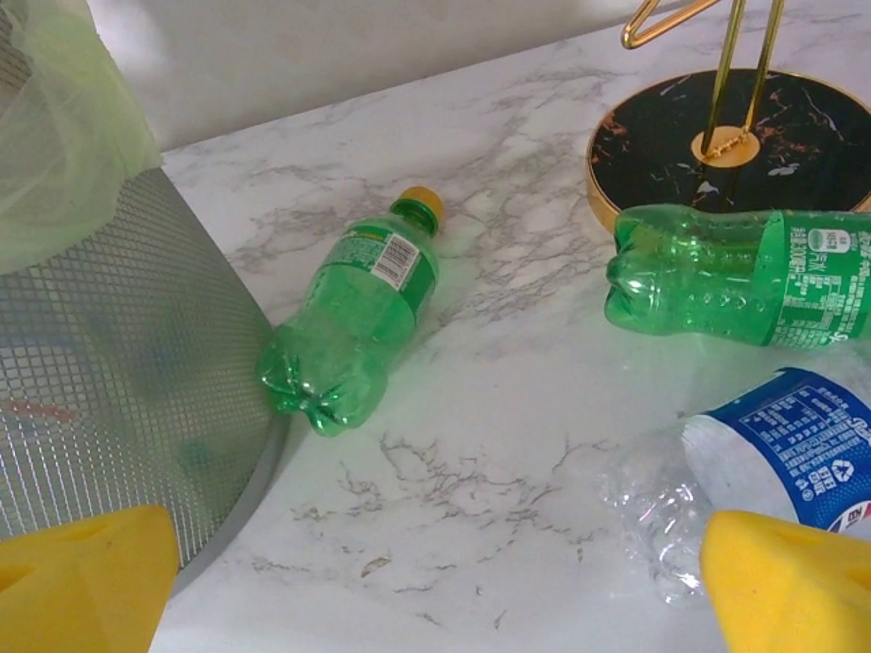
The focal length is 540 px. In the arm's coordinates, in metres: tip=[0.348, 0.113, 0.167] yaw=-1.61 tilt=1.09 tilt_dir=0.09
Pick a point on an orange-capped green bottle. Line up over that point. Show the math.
Orange-capped green bottle: at (361, 320)
Spot straight below the gripper: (537, 646)
Offset right in the picture ≈ -0.063 m
Offset up in the picture ≈ 0.134 m
Picture right, in the arm's axes = (cos(yaw), sin(yaw)) = (cos(-1.61), sin(-1.61)) = (-0.039, -0.999)
Picture up, in the arm's axes = (-sin(yaw), cos(yaw)) = (0.999, -0.039)
Move = offset right · picture right + offset up · picture up = -0.063 · (-0.039, -0.999) + 0.134 · (0.999, -0.039) = (0.136, 0.058) m
Goal = tip + move = (0.348, 0.113) + (0.136, 0.058) = (0.484, 0.171) m
Length of the move = √(0.136² + 0.058²) = 0.148 m
Lined up to begin with (within 0.02 m)? 0.148 ≥ 0.02, so no
